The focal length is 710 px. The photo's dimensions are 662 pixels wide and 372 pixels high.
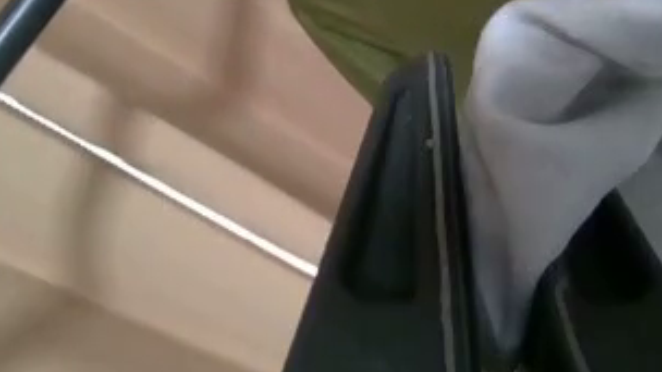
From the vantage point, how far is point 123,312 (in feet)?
2.253

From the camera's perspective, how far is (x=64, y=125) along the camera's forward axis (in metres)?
0.617

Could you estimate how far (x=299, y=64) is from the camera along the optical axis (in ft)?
2.219

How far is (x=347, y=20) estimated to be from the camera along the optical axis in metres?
0.637

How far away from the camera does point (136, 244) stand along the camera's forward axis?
680 mm

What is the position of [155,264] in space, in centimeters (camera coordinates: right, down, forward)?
(-16.1, 7.2, 69.6)

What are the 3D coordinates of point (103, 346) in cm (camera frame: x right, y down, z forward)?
(-20.3, 14.4, 68.4)

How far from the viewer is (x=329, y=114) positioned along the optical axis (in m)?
0.703

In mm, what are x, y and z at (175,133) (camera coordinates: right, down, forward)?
(-135, -47, 643)

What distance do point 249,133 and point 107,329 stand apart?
0.219m

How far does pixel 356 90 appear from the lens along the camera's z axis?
0.695 m

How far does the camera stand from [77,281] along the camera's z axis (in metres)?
0.661

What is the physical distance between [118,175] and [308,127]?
17.4 cm

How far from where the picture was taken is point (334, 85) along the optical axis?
0.701 m
